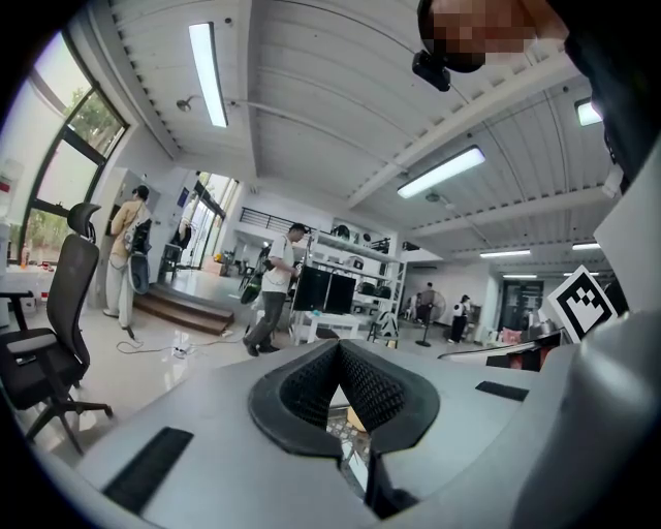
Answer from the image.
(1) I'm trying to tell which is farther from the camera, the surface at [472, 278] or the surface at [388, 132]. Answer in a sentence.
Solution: Comparing how far the surface at [472, 278] and the surface at [388, 132] are from the camera, the farther is the surface at [472, 278].
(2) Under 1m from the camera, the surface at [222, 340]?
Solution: nope
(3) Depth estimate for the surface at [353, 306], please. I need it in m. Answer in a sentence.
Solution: The camera is separated from the surface at [353, 306] by 2.79m.
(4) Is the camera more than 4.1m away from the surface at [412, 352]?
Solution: nope
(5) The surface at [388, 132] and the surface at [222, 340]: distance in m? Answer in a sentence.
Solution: From the surface at [388, 132] to the surface at [222, 340] it is 3.28m.
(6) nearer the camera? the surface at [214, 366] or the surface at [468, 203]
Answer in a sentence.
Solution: Comparing the surface at [214, 366] with the surface at [468, 203], the nearer to the camera is the surface at [214, 366].
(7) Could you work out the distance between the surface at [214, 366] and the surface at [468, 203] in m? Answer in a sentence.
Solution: The surface at [468, 203] lies at a distance from the surface at [214, 366] of about 4.12m.
